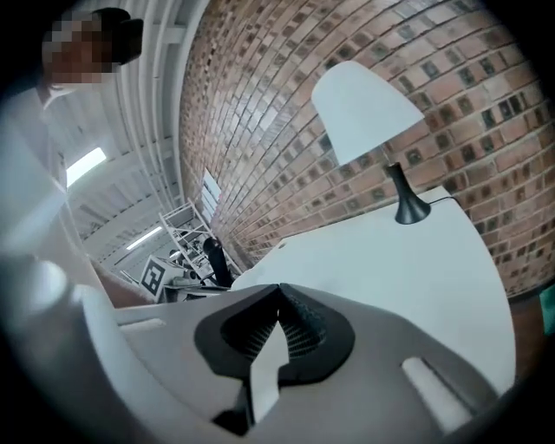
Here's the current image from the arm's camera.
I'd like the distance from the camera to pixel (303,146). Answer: 461 mm.
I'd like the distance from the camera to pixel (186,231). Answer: 2069 mm.
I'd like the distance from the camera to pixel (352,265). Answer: 260 mm.
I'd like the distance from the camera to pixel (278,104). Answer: 415 mm.
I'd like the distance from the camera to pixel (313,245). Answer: 486 mm.
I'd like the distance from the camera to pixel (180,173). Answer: 1870 mm.
